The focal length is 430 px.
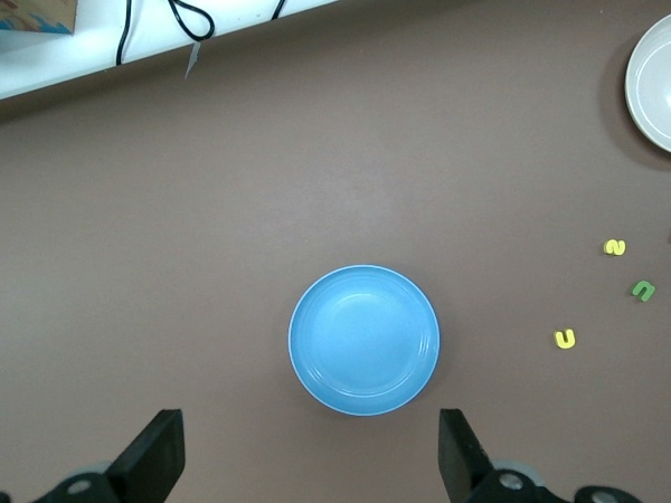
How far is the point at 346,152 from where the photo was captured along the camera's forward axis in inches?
23.30

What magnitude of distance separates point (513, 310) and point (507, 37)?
0.37 meters

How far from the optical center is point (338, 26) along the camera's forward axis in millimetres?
597

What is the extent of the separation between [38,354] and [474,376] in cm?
60.4

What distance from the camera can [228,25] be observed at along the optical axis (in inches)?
24.05

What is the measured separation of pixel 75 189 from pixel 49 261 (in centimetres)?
10.7

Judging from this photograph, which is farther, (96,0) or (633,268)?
(96,0)

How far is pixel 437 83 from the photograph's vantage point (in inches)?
23.16

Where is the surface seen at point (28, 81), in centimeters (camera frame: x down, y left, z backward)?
(-24.6, 44.3, -62.8)

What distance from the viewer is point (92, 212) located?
60.6 cm

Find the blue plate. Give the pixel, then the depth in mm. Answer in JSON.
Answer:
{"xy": [364, 339], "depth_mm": 579}

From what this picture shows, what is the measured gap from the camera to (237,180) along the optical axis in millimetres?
598

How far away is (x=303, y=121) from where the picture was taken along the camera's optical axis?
23.45 inches

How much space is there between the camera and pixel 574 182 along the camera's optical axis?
0.58 metres

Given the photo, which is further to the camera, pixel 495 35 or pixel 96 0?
pixel 96 0

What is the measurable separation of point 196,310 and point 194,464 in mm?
212

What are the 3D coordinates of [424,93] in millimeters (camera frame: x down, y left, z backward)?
(-215, -121, -589)
